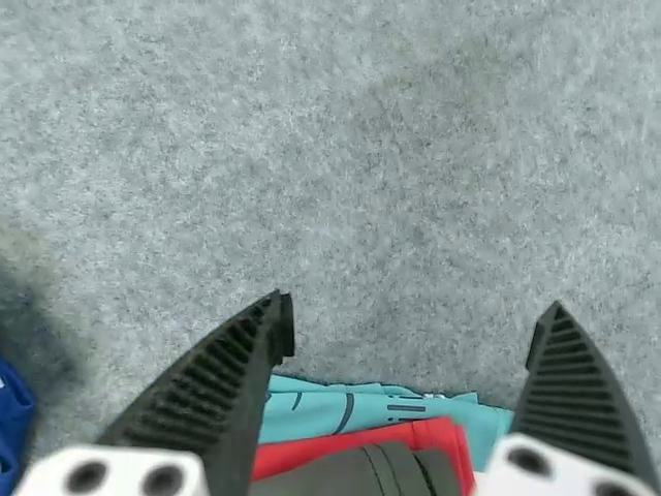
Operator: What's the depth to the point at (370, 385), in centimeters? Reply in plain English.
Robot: From the lens, the point at (370, 385) is about 23.5 centimeters away.
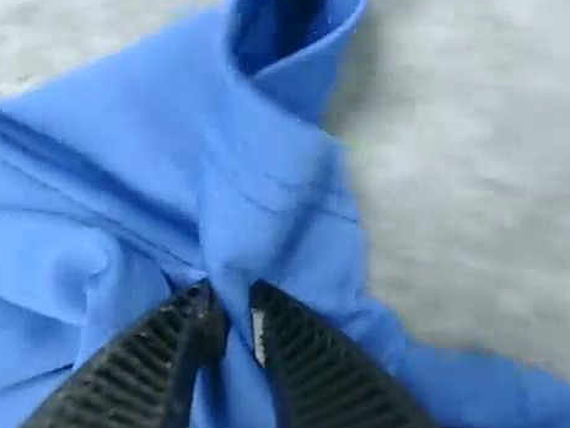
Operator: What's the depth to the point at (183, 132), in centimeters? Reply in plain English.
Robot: From the lens, the point at (183, 132) is about 13.0 centimeters away.
